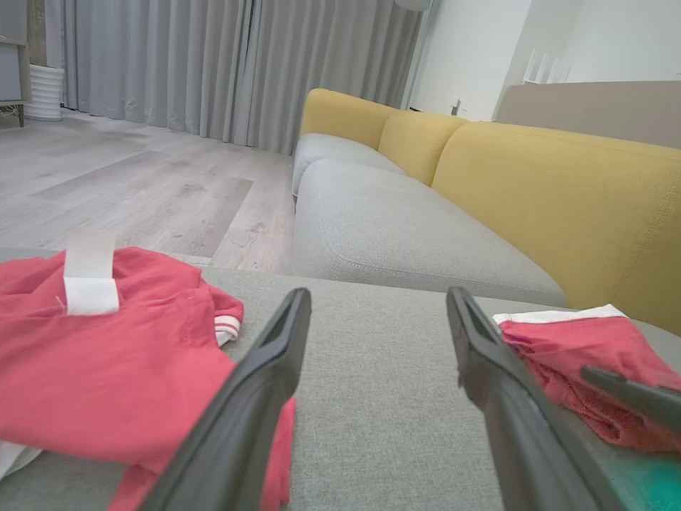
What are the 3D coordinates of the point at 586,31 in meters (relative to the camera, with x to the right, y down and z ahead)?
(1.170, -1.077, 1.546)

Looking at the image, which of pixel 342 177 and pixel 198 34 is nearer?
pixel 342 177

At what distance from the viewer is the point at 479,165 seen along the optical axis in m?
1.259

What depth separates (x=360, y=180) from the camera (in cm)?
111.0

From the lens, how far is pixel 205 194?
181.8 cm

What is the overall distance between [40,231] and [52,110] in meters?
1.993

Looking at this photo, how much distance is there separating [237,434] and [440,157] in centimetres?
170.9

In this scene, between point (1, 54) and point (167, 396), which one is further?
point (1, 54)

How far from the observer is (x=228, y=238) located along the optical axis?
139.2 centimetres

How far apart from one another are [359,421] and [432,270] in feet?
1.486

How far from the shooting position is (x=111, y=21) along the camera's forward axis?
2943 millimetres

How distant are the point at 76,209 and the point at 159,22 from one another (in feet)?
8.048

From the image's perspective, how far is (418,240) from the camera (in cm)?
70.9

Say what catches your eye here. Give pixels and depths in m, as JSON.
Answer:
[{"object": "pale wood-look floor", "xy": [135, 184], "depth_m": 1.742}]

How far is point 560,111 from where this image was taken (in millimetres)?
1314

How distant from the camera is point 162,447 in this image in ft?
0.502

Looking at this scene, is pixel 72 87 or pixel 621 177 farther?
pixel 72 87

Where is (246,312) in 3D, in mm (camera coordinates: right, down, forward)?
(-84, 52, 321)
